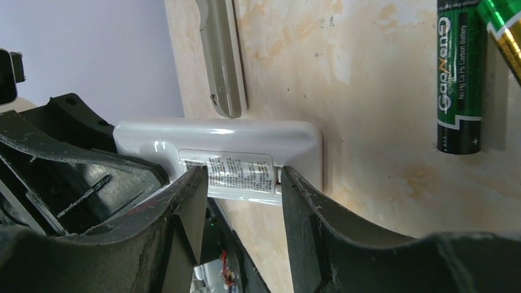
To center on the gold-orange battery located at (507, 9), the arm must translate right.
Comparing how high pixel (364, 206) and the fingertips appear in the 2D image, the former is lower.
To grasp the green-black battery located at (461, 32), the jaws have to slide right.
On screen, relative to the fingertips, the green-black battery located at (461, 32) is higher.
